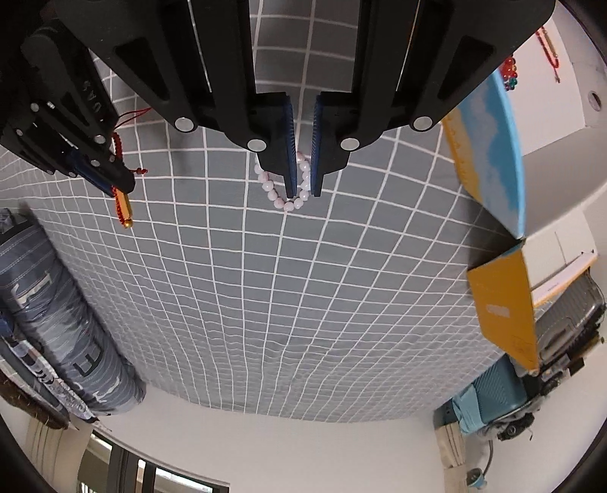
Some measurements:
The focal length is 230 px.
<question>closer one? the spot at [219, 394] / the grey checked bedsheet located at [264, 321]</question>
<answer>grey checked bedsheet located at [264, 321]</answer>
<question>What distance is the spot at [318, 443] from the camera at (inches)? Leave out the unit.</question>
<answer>28.2</answer>
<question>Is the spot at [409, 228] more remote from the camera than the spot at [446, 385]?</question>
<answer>no</answer>
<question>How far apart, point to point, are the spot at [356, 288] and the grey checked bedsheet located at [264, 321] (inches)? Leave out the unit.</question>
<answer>7.7</answer>
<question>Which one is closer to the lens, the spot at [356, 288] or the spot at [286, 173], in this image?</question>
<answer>spot at [286, 173]</answer>
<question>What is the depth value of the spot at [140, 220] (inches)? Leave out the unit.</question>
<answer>11.4</answer>
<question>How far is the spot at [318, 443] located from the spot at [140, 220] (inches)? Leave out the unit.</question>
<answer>40.3</answer>
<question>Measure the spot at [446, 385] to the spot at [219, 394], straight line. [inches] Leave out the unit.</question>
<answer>34.2</answer>
